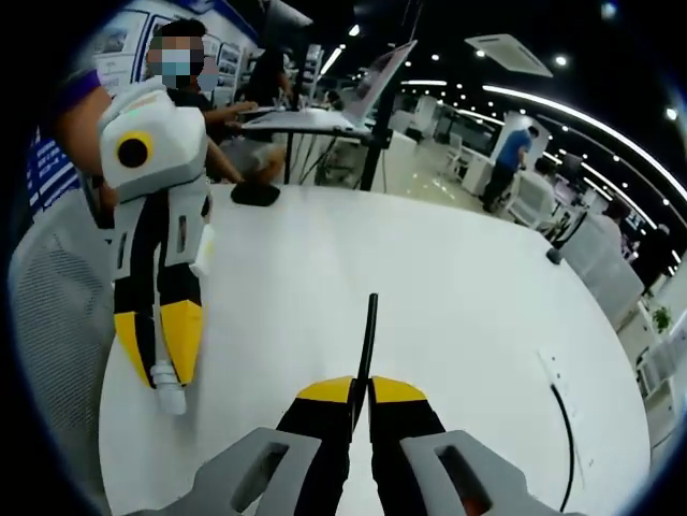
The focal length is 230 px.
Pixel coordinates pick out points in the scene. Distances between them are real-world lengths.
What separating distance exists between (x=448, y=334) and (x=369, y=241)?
19.3cm

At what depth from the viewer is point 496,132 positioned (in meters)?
4.118

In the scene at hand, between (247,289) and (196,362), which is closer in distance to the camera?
(196,362)

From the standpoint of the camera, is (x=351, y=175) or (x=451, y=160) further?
(x=451, y=160)

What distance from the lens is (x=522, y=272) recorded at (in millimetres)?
429

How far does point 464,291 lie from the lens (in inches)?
12.83

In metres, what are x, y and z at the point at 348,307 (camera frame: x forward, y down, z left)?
(0.258, 0.045, 0.006)

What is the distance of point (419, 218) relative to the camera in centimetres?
48.1

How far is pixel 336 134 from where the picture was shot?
15.97 inches

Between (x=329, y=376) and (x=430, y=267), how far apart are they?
9.55 inches

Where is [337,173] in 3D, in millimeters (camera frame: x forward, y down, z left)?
(2401, -1066, 181)

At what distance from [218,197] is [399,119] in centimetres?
247.9

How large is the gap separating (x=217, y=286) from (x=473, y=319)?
340mm

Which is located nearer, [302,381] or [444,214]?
[302,381]

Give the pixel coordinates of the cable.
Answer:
[368,333]

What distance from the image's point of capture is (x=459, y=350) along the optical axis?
0.240 meters

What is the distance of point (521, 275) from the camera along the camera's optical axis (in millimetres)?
416

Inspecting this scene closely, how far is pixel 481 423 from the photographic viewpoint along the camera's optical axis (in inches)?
6.71
